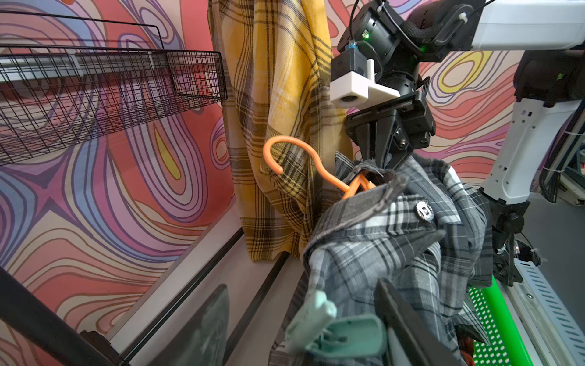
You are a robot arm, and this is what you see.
Query: Am I to the right of the yellow plaid shirt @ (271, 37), meaning I should slide left?
Result: yes
Query: Moving forward 4 in along where it's aimed, does the hand stay short of the yellow plaid shirt?
Result: yes
Query: gripper cam: up or down to line up with the yellow plaid shirt? Answer in a sentence.
Result: To point right at the yellow plaid shirt, the image-frame shift for the gripper is up.
